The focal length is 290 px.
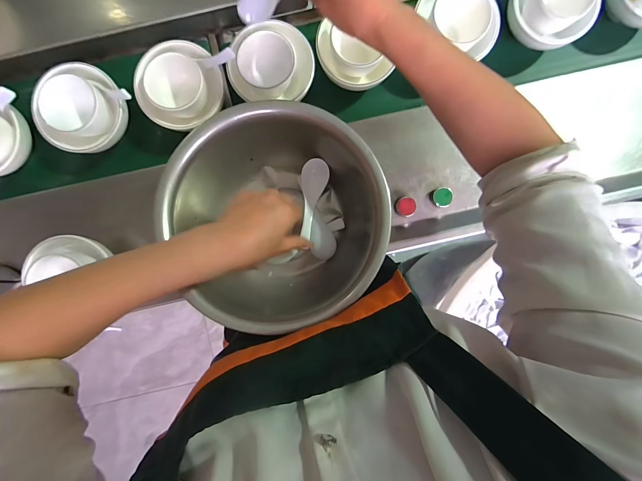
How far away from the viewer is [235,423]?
8.01 inches

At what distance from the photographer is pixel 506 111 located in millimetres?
268

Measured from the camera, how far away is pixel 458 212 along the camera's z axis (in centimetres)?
42.3

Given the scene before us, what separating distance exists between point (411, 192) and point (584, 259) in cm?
23.9

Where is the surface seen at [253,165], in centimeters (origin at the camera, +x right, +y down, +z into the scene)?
(-9.2, -10.2, 39.2)

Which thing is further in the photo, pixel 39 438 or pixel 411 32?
pixel 411 32

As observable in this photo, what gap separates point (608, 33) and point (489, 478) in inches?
25.94

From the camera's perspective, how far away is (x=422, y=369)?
20.2 centimetres

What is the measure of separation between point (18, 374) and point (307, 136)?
0.360 meters

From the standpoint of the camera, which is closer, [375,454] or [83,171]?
[375,454]

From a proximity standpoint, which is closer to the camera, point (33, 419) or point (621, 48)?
point (33, 419)

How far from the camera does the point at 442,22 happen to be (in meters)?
0.420

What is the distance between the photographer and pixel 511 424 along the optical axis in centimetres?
15.6

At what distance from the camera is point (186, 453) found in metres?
0.203

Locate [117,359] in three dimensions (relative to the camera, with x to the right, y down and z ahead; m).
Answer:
(-0.949, 0.555, 1.342)

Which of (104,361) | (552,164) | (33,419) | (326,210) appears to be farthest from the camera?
(104,361)

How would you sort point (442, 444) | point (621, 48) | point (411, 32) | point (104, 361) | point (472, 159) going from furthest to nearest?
point (104, 361), point (621, 48), point (472, 159), point (411, 32), point (442, 444)

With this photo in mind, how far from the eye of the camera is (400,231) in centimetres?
43.9

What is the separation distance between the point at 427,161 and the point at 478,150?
11.9cm

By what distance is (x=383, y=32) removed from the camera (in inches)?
10.59

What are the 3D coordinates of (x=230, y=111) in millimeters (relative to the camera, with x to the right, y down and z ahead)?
(-103, -147, 328)

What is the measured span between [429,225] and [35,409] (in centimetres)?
45.4

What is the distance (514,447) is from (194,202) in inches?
14.08
